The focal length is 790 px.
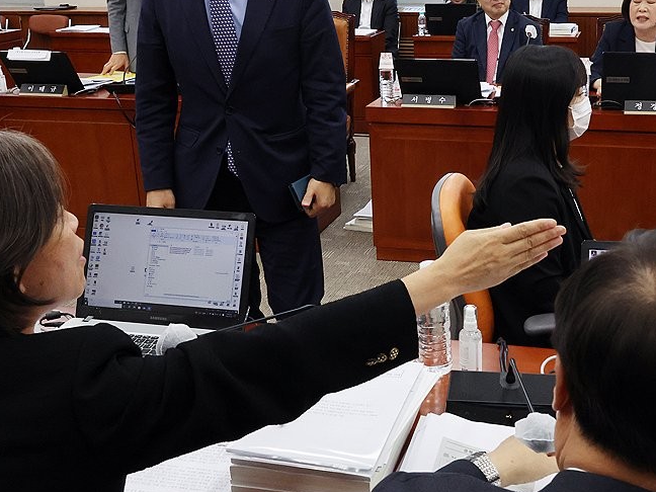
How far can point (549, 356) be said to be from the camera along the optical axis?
1610 mm

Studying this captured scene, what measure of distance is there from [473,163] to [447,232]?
1979 mm

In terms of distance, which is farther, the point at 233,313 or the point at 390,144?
the point at 390,144

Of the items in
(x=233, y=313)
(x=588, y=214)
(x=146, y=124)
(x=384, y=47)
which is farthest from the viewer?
(x=384, y=47)

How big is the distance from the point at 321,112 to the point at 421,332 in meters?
1.03

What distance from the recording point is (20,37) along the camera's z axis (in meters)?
7.43

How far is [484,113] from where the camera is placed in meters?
3.67

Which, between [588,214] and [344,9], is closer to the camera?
[588,214]

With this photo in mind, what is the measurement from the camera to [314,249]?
252 cm

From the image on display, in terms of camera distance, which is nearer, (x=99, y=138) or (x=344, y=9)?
(x=99, y=138)

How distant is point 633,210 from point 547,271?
5.84 ft

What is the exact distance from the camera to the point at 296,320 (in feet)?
3.41

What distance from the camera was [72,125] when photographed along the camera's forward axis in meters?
4.27

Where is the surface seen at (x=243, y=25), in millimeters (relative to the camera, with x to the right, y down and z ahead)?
(-240, -634, 2294)

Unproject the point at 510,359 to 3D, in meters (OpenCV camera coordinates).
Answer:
(0.36, 0.22, 1.55)

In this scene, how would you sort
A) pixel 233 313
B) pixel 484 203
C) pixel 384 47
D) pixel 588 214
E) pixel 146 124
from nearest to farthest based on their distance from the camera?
1. pixel 233 313
2. pixel 484 203
3. pixel 146 124
4. pixel 588 214
5. pixel 384 47

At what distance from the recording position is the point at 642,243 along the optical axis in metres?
0.79

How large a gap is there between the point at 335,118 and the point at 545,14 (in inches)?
189

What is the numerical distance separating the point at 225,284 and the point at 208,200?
0.72 m

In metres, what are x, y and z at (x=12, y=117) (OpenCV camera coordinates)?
(-1.65, -0.68, 4.38)

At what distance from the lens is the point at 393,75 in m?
4.12

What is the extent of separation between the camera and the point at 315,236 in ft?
8.29

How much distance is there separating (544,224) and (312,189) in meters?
1.34
